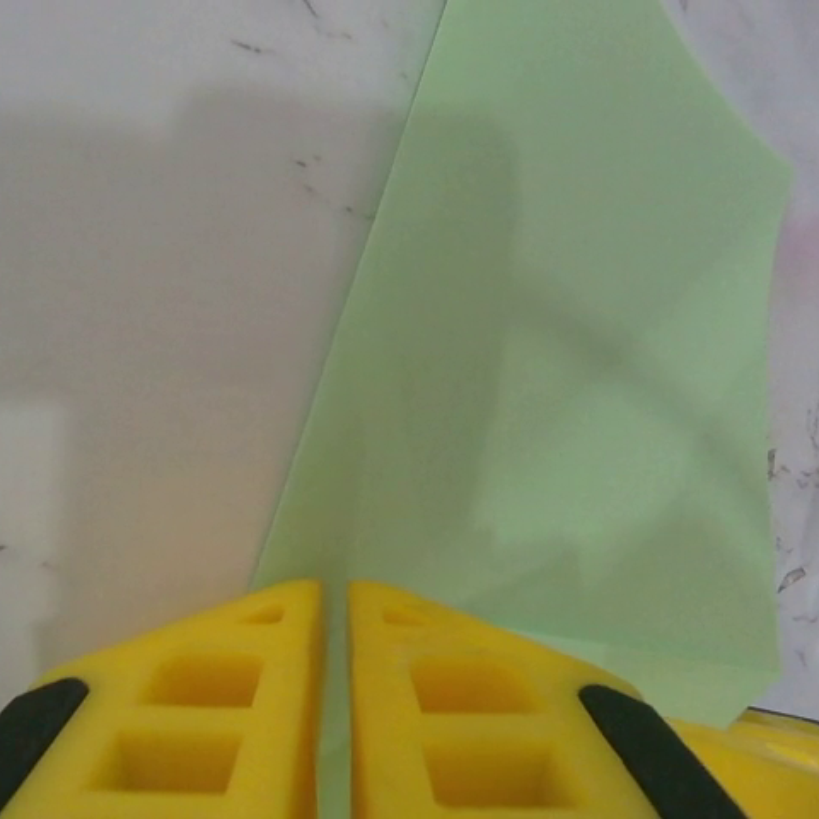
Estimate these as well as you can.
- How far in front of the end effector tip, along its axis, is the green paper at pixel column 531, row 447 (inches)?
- The green paper at pixel column 531, row 447: 1.0 in.
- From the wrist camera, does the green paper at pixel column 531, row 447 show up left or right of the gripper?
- Right, that's it.
